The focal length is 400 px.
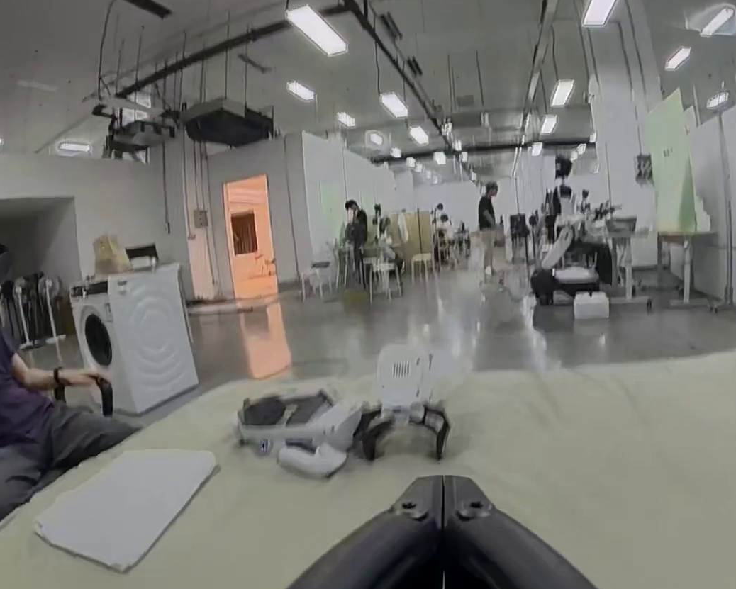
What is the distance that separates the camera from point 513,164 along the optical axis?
264.83 inches

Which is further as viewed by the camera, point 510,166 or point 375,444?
point 510,166

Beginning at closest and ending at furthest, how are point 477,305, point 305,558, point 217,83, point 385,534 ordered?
point 385,534 < point 305,558 < point 477,305 < point 217,83

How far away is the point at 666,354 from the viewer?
197.3 cm

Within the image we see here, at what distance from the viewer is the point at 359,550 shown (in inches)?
2.83

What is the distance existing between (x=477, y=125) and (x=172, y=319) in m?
6.662

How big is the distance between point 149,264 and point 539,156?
634.8 centimetres

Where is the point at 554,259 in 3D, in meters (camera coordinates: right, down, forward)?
(1.843, -0.366, 3.684)

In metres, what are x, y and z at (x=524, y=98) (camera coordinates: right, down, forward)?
(2.944, -3.945, 6.923)

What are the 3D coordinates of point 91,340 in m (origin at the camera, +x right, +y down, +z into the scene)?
(-1.781, 0.271, 2.199)

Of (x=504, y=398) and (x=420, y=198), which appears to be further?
(x=420, y=198)

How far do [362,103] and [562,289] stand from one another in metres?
5.645

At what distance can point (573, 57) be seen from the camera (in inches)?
211.78

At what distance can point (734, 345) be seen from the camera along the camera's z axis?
177.2cm

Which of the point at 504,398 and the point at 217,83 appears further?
the point at 217,83

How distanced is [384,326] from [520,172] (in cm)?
438.6

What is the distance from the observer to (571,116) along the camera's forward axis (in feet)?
20.236

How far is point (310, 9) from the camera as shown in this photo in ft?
11.662

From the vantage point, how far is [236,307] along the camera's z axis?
622.2 centimetres

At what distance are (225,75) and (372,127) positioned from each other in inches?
117.23

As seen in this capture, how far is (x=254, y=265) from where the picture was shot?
734.6 cm

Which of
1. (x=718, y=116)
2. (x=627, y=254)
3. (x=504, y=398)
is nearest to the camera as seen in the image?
(x=504, y=398)

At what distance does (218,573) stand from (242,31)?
21.671 ft
